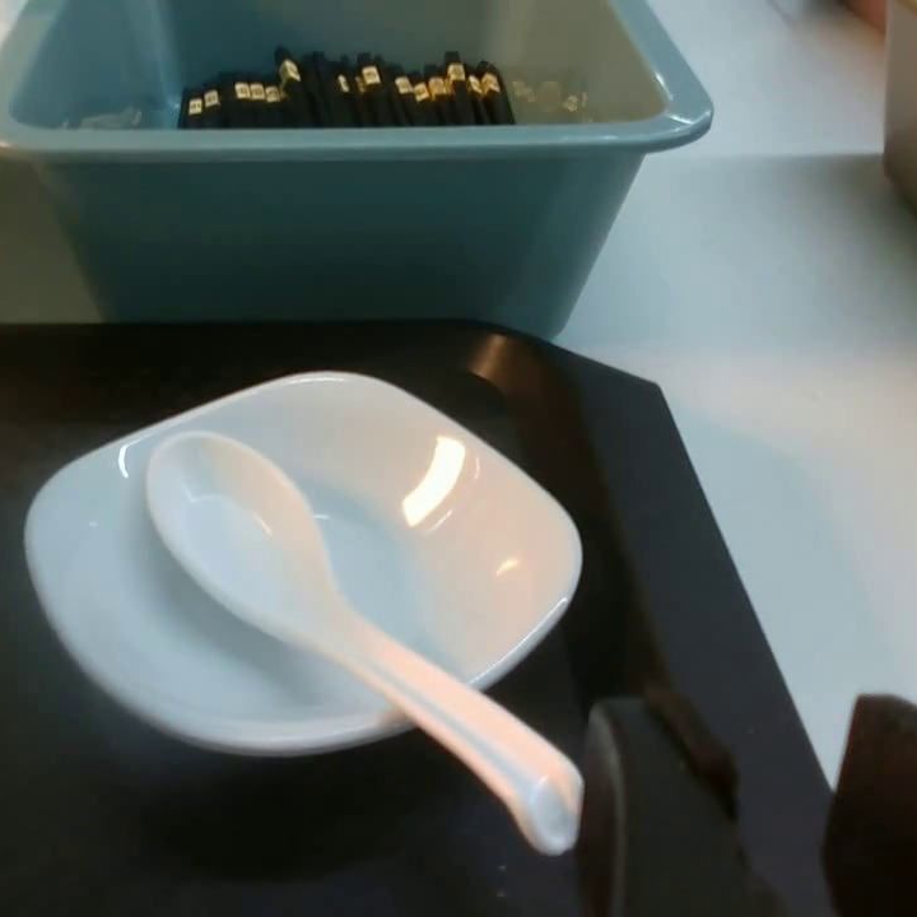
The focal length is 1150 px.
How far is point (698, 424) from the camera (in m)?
0.389
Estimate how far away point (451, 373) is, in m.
0.383
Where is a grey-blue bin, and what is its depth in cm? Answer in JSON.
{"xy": [390, 220], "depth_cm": 36.1}
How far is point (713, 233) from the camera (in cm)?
49.1
